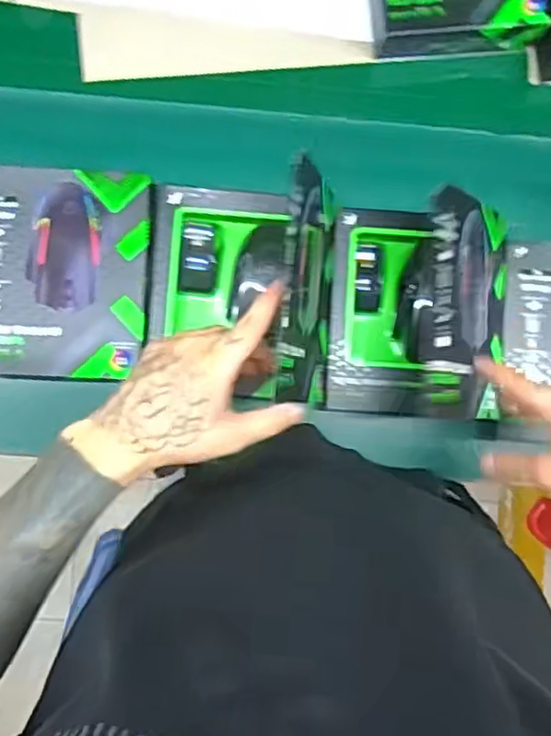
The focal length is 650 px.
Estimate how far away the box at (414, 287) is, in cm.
55.6
